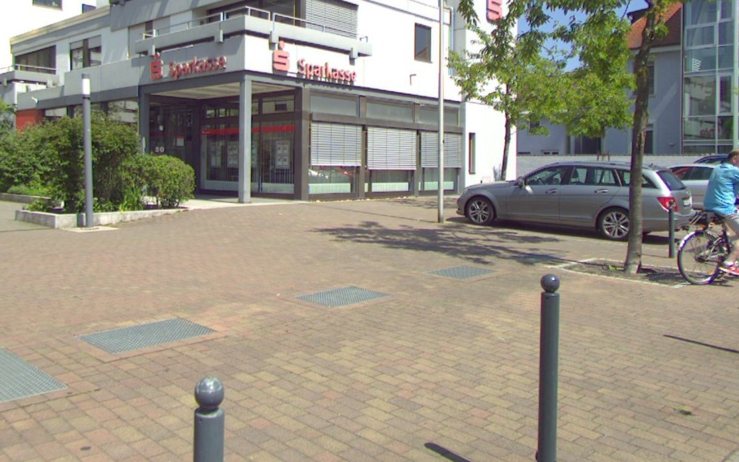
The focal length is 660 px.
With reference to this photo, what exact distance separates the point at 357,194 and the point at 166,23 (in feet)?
30.1

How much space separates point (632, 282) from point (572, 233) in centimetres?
534

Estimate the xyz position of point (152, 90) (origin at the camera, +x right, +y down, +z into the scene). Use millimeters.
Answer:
(-6808, -4218, 19680)

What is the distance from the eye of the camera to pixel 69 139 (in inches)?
511

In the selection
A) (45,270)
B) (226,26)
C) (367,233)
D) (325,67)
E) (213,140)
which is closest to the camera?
(45,270)

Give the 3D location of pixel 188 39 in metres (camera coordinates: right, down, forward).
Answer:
(-5.24, -5.32, 18.13)

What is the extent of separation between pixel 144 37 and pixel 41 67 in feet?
23.0

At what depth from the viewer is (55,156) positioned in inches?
511

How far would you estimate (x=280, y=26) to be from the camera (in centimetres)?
1770

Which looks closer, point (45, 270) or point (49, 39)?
point (45, 270)

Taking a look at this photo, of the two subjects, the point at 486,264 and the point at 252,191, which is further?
the point at 252,191

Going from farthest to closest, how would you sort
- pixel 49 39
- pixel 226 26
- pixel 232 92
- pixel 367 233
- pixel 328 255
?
pixel 49 39, pixel 232 92, pixel 226 26, pixel 367 233, pixel 328 255

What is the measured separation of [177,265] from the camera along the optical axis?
8157 mm

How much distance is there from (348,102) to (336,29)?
7.70 feet

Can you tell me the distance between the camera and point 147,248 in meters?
9.46

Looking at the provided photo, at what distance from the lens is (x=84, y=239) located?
1043cm

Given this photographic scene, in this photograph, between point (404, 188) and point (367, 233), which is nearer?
point (367, 233)

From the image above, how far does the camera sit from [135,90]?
2001 cm

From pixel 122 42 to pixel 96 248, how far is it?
1719cm

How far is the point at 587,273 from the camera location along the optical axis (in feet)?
29.9

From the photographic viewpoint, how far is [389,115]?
2229 cm

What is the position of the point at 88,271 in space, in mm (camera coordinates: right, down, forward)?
(-3297, 482, 7402)

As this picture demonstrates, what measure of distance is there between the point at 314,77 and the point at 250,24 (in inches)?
110
